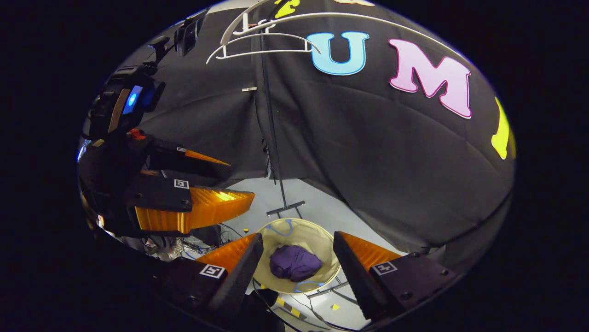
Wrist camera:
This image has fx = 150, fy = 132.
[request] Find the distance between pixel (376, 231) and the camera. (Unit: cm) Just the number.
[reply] 69
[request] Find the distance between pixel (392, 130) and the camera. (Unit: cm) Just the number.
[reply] 46
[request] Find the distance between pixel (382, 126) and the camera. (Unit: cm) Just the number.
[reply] 48
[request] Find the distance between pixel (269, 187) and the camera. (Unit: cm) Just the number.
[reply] 118
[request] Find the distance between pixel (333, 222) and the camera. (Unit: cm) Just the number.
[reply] 81
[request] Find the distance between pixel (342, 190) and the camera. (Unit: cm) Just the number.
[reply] 84
